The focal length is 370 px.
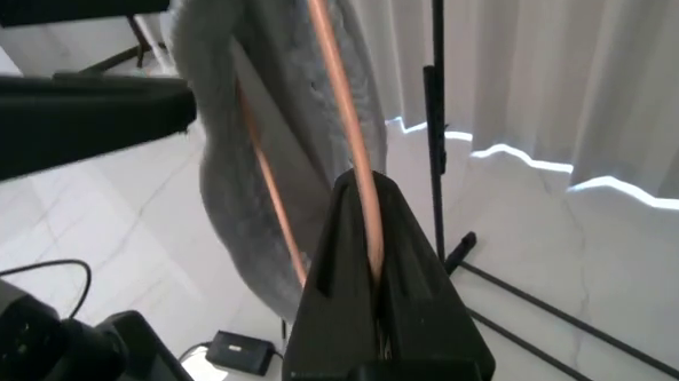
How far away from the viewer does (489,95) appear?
142.6 cm

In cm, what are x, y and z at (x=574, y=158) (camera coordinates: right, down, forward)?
(82.7, -11.3, 130.7)

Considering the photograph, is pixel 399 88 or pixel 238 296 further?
pixel 399 88

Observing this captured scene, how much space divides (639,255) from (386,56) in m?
1.194

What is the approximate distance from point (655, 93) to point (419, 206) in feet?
2.620

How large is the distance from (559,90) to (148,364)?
1.375m

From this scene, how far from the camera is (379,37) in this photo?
161.2 cm

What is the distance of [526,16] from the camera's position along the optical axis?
3.851 feet

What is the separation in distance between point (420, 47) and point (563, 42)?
555 mm

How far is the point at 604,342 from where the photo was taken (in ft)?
3.237

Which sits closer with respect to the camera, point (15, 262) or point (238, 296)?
point (238, 296)

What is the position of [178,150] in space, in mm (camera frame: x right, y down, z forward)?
(-967, -240, 2175)

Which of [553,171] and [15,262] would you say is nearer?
[553,171]

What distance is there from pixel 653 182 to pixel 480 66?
684mm

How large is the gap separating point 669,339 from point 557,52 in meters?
0.868

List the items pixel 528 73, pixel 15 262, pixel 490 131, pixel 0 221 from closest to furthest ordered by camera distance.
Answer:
pixel 528 73
pixel 490 131
pixel 15 262
pixel 0 221

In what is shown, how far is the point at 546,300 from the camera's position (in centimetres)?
110.3

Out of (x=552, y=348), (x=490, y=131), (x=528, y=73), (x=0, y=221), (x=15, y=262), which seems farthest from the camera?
(x=0, y=221)

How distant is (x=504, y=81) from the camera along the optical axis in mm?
1374

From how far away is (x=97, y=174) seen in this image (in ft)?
7.264

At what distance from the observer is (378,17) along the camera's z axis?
1550 millimetres

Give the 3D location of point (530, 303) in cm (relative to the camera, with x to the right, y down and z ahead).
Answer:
(57.0, 33.9, 110.3)

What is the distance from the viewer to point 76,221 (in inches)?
75.61
